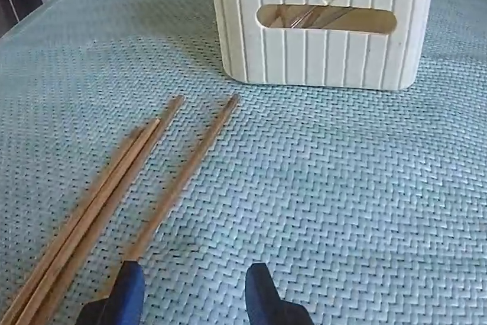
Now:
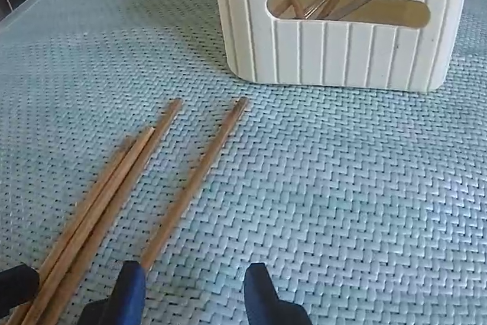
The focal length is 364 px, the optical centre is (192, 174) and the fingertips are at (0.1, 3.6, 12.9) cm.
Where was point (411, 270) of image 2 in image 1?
[379, 232]
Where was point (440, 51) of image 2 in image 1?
[408, 54]
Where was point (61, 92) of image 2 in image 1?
[74, 91]
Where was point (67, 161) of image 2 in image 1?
[82, 147]
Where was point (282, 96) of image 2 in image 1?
[270, 94]
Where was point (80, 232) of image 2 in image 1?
[95, 203]
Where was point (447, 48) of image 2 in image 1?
[414, 52]
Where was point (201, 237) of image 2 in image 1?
[199, 204]
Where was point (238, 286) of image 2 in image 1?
[231, 242]
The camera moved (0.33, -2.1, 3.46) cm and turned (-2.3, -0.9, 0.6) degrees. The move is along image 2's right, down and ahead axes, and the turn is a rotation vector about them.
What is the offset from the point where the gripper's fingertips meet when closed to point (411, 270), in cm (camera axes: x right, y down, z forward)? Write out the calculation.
Same point in image 1: (379, 232)
Lens distortion: too large to triangulate
Depth ≈ 13.9 cm
Right of the camera ≈ 9.9 cm
Down from the camera ≈ 4.3 cm
From the fingertips = (right, down, depth) - fingertips = (9.9, 4.3, 13.9) - (0.1, 3.6, 12.9) = (9.8, 0.7, 1.0) cm
Is that point where the fingertips would close? no
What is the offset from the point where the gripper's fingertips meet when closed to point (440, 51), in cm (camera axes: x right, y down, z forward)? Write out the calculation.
Same point in image 1: (408, 54)
Lens distortion: too large to triangulate
Depth ≈ 17.8 cm
Right of the camera ≈ 15.4 cm
Down from the camera ≈ -7.7 cm
From the fingertips = (right, down, depth) - fingertips = (15.4, -7.7, 17.8) - (0.1, 3.6, 12.9) = (15.3, -11.3, 4.9) cm
Is that point where the fingertips would close? no
